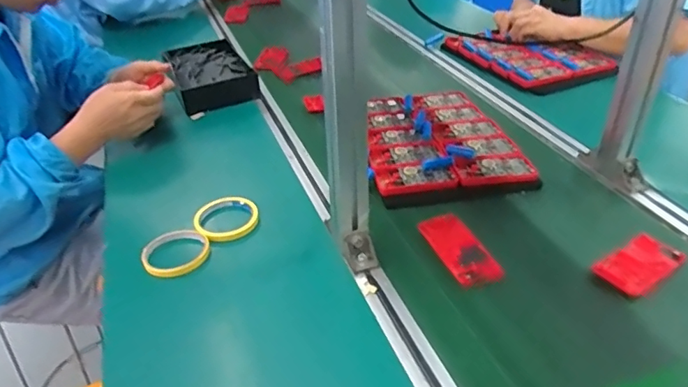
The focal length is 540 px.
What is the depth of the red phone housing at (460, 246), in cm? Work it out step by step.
Edge pixels: (431, 217), (487, 283)
Actual span ~ 11.6 cm
Span in pixels = sqrt((487 - 431)**2 + (283 - 217)**2) = 87 px
Depth = focal length * actual span / span in pixels = 540 * 11.6 / 87 = 72.0 cm
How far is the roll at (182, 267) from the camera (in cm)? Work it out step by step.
Edge pixels: (142, 265), (210, 242)
Actual span ~ 9.9 cm
Span in pixels = sqrt((210 - 142)**2 + (265 - 242)**2) = 72 px
Depth = focal length * actual span / span in pixels = 540 * 9.9 / 72 = 74.2 cm
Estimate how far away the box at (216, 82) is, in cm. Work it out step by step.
Edge pixels: (179, 93), (256, 73)
Actual span ~ 17.9 cm
Span in pixels = sqrt((256 - 179)**2 + (93 - 73)**2) = 80 px
Depth = focal length * actual span / span in pixels = 540 * 17.9 / 80 = 120.8 cm
